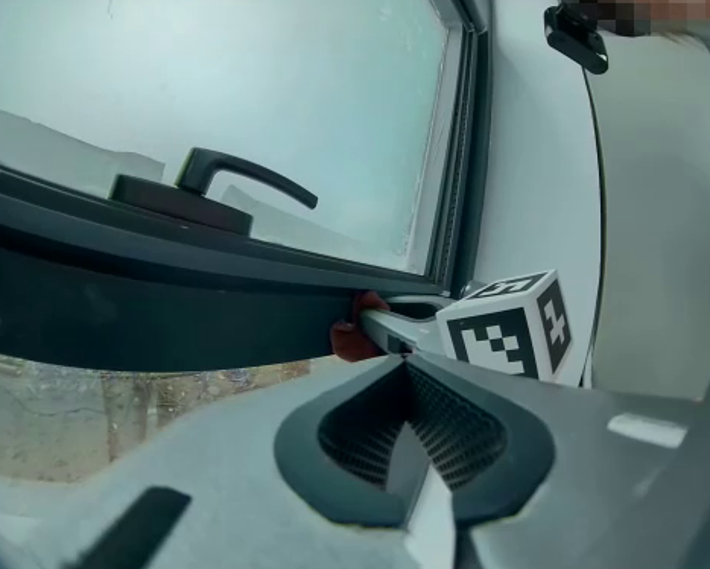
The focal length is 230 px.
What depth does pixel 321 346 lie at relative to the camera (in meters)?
0.251

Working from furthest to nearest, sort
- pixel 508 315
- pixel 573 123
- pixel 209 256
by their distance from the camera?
pixel 573 123
pixel 209 256
pixel 508 315

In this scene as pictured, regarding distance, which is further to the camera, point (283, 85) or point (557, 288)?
point (283, 85)

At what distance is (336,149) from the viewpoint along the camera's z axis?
283mm

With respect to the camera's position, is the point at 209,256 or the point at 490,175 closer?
the point at 209,256

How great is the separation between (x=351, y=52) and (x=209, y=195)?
0.964ft

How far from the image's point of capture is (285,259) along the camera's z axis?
0.663 ft

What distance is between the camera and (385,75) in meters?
0.301

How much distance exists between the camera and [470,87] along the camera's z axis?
0.377 metres

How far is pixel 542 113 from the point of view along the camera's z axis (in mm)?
330

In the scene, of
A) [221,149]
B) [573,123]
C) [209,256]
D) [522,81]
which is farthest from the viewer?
[522,81]

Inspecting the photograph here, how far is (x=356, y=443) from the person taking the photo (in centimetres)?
8.2

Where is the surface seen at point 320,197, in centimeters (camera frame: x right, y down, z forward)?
(-4.8, -11.1, 28.5)

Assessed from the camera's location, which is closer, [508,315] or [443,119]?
[508,315]

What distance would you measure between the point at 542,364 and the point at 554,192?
1.417 ft

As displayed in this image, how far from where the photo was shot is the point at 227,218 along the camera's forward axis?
182 millimetres

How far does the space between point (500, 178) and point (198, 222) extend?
54.0 cm

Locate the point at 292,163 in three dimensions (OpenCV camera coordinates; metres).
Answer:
(-0.077, -0.138, 0.247)

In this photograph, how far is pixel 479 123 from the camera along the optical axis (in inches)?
15.77

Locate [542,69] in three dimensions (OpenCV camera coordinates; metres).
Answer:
(0.466, -0.550, 0.308)

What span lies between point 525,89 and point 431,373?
2.294ft

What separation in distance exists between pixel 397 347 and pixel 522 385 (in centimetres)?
14.1

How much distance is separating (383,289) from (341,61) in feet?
1.079
